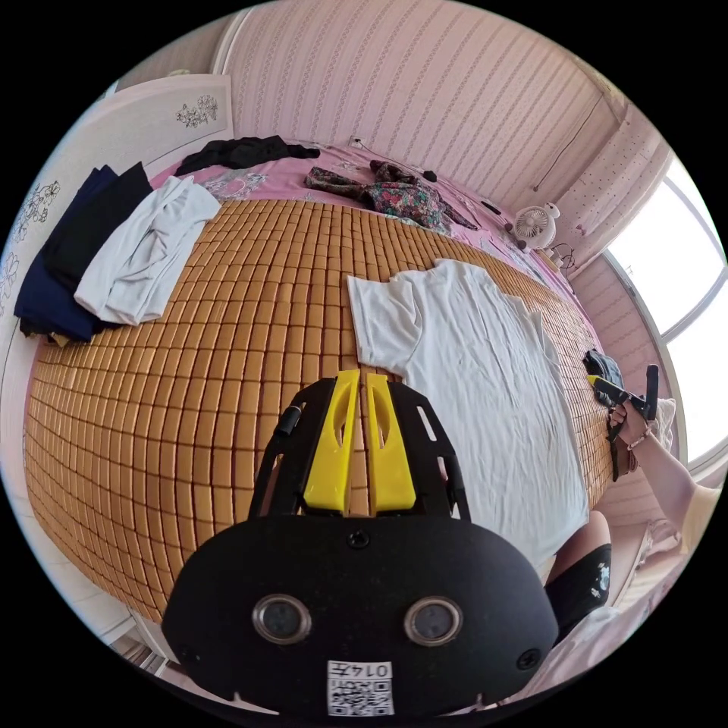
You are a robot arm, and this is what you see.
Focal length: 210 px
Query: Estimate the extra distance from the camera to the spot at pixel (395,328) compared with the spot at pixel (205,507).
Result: 14.6 centimetres
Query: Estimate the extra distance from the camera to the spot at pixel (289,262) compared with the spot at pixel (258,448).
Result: 11.1 centimetres
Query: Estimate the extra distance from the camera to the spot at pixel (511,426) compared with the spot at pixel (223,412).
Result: 10.0 centimetres
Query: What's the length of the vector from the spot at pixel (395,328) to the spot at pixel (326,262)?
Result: 16.3 centimetres
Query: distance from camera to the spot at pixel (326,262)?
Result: 32.0 centimetres
